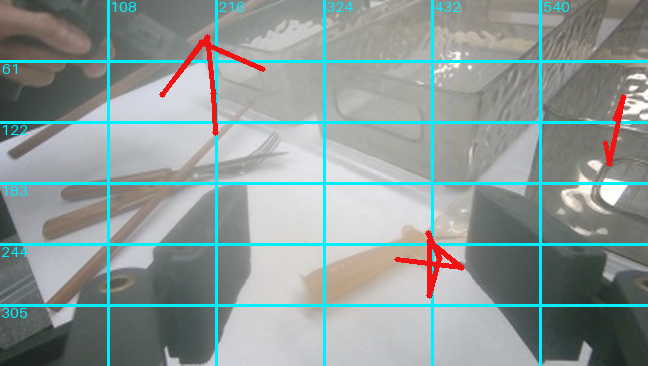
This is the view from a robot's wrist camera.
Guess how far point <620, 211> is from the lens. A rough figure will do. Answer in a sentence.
The distance from the camera to point <620, 211> is 18cm.

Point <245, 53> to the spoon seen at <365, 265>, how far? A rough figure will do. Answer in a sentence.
A straight line from point <245, 53> to the spoon seen at <365, 265> would be 25cm long.

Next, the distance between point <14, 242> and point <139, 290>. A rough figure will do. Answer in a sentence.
Between point <14, 242> and point <139, 290>, the distance is 169cm.

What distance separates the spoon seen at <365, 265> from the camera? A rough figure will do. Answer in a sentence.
The camera is separated from the spoon seen at <365, 265> by 21cm.

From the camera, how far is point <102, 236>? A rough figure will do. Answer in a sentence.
The distance between the camera and point <102, 236> comes out to 28cm.

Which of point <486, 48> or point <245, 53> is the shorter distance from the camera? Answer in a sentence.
Of point <486, 48> and point <245, 53>, the camera is closer to point <245, 53>.

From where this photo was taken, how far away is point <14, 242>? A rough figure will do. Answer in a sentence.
The depth of point <14, 242> is 133cm.

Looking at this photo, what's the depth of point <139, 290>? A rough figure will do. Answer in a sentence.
Point <139, 290> appears at a camera distance of 6cm.

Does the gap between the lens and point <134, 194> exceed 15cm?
yes

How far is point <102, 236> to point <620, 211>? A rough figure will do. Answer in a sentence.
Taking depth into account, point <102, 236> and point <620, 211> are 34cm apart.

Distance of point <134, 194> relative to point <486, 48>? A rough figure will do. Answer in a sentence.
A straight line from point <486, 48> to point <134, 194> would be 42cm long.

